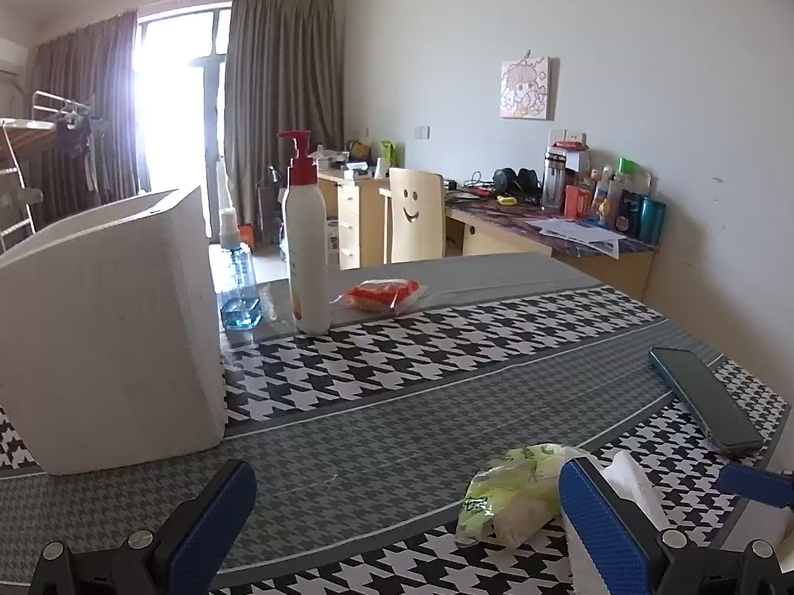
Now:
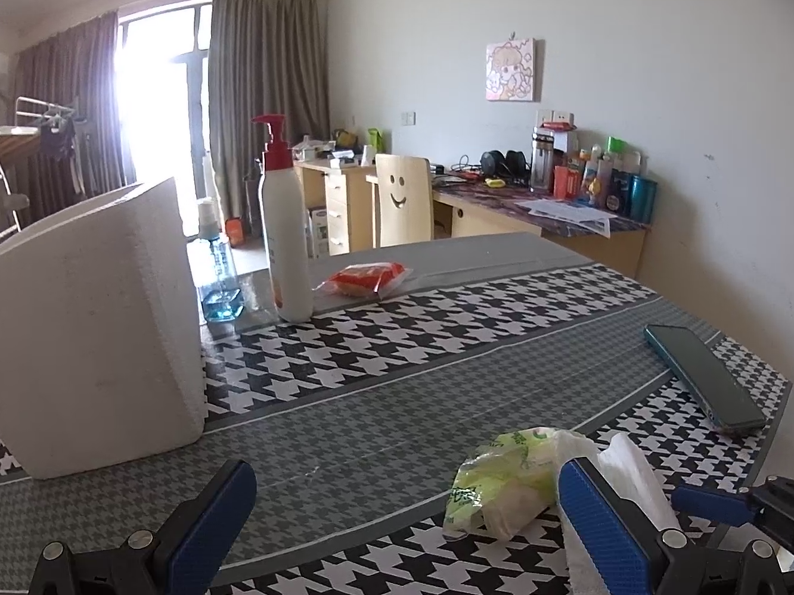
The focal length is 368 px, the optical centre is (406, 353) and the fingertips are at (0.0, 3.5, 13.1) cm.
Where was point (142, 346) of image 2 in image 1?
[171, 353]
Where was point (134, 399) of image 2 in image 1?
[159, 403]
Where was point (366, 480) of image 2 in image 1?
[382, 488]
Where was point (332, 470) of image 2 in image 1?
[351, 478]
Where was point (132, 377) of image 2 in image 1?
[158, 382]
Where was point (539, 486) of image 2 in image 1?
[546, 498]
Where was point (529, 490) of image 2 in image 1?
[537, 502]
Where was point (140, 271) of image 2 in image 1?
[173, 280]
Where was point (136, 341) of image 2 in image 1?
[165, 348]
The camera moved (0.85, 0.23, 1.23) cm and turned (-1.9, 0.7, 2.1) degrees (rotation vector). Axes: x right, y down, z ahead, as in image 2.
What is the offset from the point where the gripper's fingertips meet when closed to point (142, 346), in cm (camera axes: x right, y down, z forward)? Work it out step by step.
Match in image 1: (171, 353)
Lens distortion: too large to triangulate
Estimated depth ≈ 15.8 cm
Right of the camera ≈ -14.0 cm
Down from the camera ≈ -0.4 cm
From the fingertips = (right, down, depth) - fingertips = (-14.0, -0.4, 15.8) - (0.0, 3.5, 13.1) = (-14.0, -3.9, 2.7) cm
Between the fingers? no
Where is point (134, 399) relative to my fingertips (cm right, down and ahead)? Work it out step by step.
Match in image 1: (159, 403)
Lens distortion: too large to triangulate
Estimated depth ≈ 16.8 cm
Right of the camera ≈ -15.6 cm
Down from the camera ≈ 2.6 cm
From the fingertips = (right, down, depth) - fingertips = (-15.6, 2.6, 16.8) - (0.0, 3.5, 13.1) = (-15.6, -0.9, 3.7) cm
Between the fingers? no
